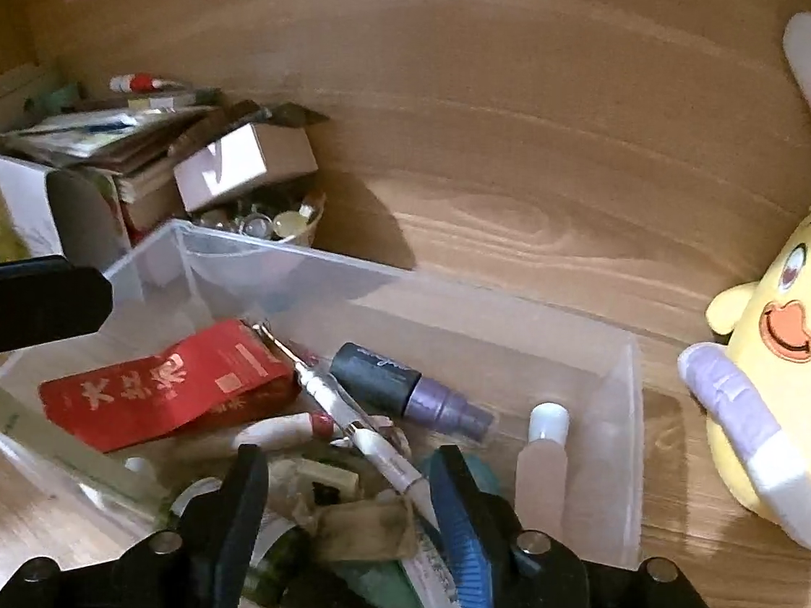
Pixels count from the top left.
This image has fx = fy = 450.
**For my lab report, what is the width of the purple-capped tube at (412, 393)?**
2.4 cm

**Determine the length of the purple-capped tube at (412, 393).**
8.7 cm

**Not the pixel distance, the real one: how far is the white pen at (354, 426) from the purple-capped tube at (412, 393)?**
3.7 cm

